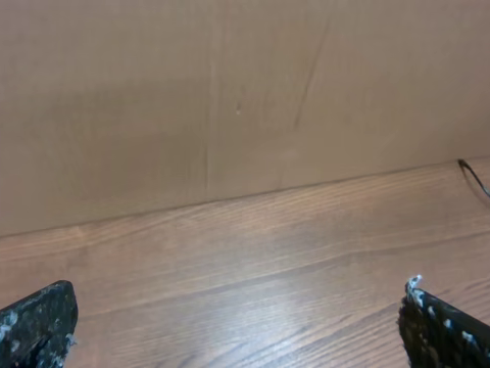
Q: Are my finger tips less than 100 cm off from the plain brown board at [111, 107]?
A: yes
